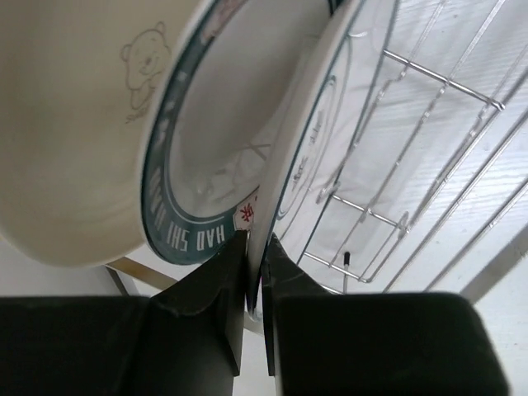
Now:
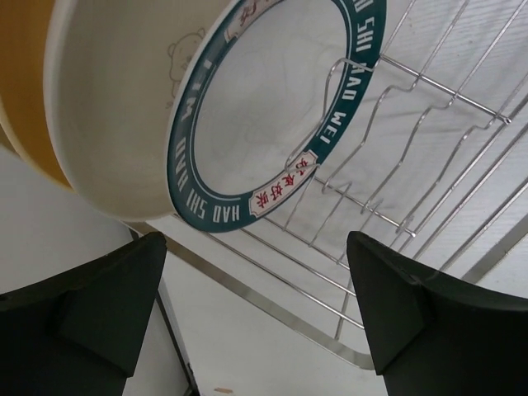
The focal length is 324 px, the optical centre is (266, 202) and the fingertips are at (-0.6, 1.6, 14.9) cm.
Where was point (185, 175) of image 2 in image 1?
[162, 209]
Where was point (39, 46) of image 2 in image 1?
out of view
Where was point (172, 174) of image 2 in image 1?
[147, 215]
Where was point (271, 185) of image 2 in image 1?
[254, 195]
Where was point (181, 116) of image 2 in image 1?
[155, 145]
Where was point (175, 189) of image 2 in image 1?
[152, 229]
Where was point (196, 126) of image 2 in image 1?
[171, 150]
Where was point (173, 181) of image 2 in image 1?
[150, 221]
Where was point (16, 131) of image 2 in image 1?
out of view
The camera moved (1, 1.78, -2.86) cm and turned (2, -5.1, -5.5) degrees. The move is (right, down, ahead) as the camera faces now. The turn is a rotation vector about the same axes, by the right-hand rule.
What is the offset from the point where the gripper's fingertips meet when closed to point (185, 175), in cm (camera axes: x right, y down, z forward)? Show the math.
Same point in image 1: (162, 209)
Lens distortion: small
Corrected for the turn = (162, 209) rotated by (-2, 5.1, 5.5) degrees = (192, 212)
Shift in y = 212 - 175 = 37 px
Pixels from centre = 212 - 202 = 10 px
Depth = (focal length × move down - pixels from centre × move ahead) / shift = (324 × 1.78 - 10 × (-2.86)) / 37 = (576.72 - (-28.6)) / 37 = 605.32 / 37 = 16.4 cm
Right of the camera = (x - centre x) × depth / focal length = (185 - 266) × 16.4 / 324 = -4.1 cm
Down from the camera = (y - centre y) × depth / focal length = (175 - 202) × 16.4 / 324 = -1.4 cm
From the fingertips = (right, down, depth) - fingertips = (-4.1, -1.4, 16.4) - (-0.6, 1.6, 14.9) = (-3.5, -3.0, 1.5) cm
Between the fingers? no
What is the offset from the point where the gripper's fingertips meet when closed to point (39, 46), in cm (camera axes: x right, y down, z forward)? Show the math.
Same point in image 1: out of view, so can't triangulate
Depth ≈ 13.7 cm
Right of the camera = (x - centre x) × depth / focal length = (39 - 266) × 13.7 / 324 = -9.6 cm
Down from the camera = (y - centre y) × depth / focal length = (46 - 202) × 13.7 / 324 = -6.6 cm
From the fingertips = (right, down, depth) - fingertips = (-9.6, -6.6, 13.7) - (-0.6, 1.6, 14.9) = (-9.0, -8.2, -1.2) cm
Between the fingers? no
